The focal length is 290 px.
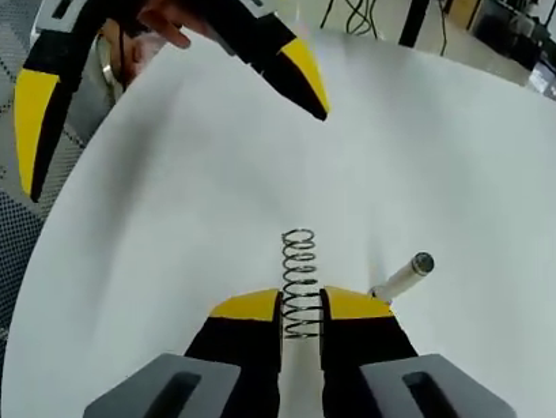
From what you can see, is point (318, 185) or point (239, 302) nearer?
point (239, 302)

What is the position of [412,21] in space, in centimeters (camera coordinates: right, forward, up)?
(27.3, 44.4, 37.0)

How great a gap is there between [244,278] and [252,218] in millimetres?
44

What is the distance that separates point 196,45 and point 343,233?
318mm

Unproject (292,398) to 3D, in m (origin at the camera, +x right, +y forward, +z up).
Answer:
(0.007, 0.132, -0.104)

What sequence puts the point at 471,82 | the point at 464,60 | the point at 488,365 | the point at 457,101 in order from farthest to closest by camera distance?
the point at 464,60 → the point at 471,82 → the point at 457,101 → the point at 488,365

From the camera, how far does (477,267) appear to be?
186mm

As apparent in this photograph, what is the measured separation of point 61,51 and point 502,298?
31.1cm

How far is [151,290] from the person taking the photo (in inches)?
6.22

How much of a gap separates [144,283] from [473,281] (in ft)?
0.75

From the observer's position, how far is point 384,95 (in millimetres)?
308

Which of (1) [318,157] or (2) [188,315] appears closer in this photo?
(2) [188,315]

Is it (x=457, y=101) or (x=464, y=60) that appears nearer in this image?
(x=457, y=101)

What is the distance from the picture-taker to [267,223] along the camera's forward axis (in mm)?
195

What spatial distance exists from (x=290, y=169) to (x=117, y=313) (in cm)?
16.3

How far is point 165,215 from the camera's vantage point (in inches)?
7.42

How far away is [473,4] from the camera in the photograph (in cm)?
283.7

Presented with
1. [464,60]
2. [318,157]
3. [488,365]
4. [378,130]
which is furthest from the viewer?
[464,60]

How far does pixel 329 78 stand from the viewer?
0.32 metres

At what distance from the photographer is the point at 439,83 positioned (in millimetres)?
355

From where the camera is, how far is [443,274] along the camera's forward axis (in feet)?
0.60

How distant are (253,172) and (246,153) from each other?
0.82 inches

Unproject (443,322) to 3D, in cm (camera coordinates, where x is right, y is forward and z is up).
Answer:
(10.9, 16.1, -8.1)
